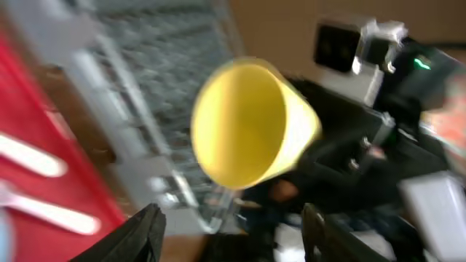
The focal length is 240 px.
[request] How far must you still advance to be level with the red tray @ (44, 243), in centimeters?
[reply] That'd be 10.7 centimeters.
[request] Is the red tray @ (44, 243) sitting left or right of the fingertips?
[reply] Left, that's it.
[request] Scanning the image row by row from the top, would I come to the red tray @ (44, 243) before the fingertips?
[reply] No.
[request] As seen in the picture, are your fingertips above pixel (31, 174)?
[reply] No.
